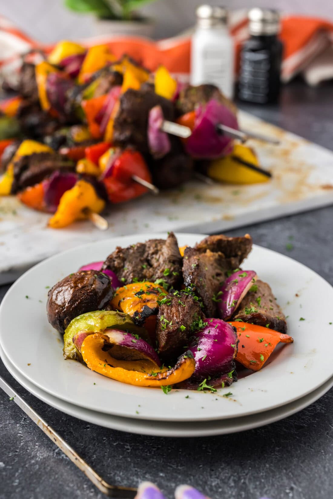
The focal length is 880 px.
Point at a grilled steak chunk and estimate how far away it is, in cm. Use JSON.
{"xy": [212, 266], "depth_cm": 70.2}
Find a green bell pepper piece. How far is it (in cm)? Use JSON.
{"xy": [98, 326], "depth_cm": 62.2}
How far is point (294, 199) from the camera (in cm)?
99.0
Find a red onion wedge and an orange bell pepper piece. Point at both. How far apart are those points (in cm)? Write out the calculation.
Red onion wedge: at (123, 345), depth ≈ 61.5 cm
Orange bell pepper piece: at (132, 366), depth ≈ 62.1 cm
Difference across the image ≈ 1.7 cm
Depth difference = 62.1 − 61.5 = 0.6 cm
Straight-line distance = √(difference across the image² + depth difference²) = √(1.7² + 0.6²) = 1.8 cm
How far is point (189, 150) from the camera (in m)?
0.97
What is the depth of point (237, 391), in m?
0.59
